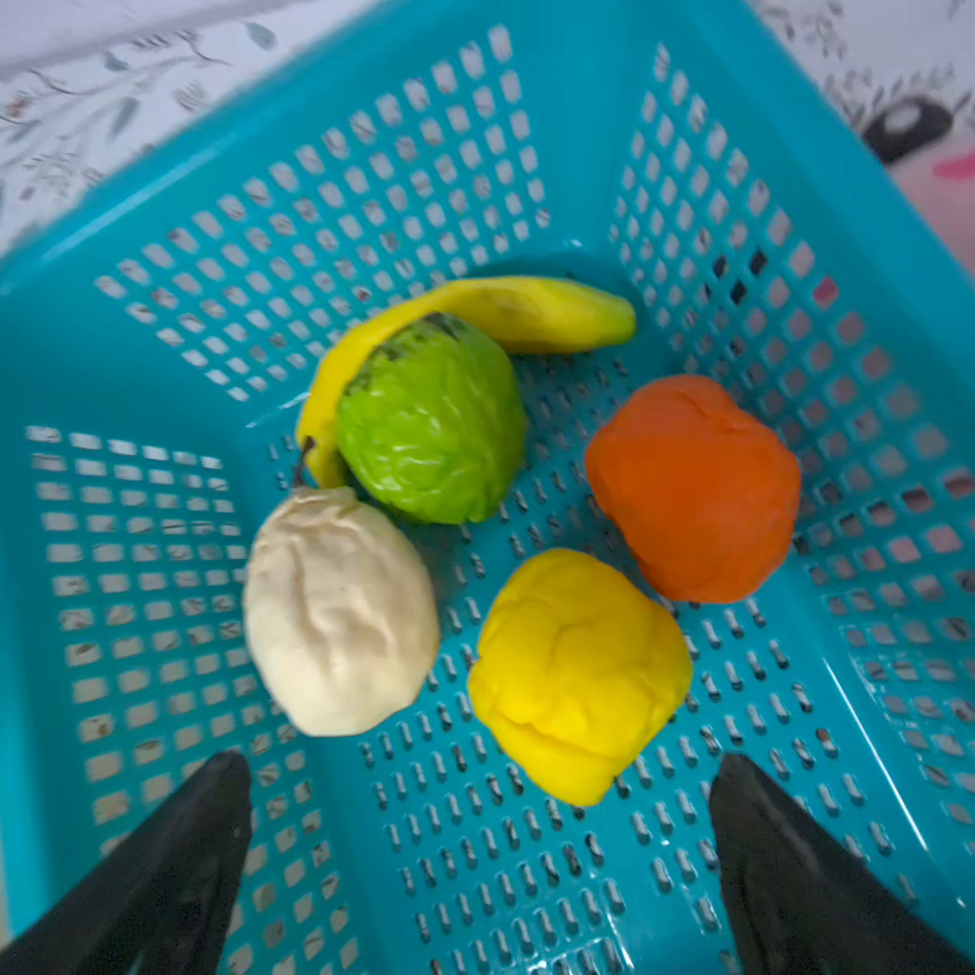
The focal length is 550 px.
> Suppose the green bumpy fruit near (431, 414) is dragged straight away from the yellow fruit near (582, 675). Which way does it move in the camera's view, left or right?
left
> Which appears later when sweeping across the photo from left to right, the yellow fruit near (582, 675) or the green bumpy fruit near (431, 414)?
the yellow fruit
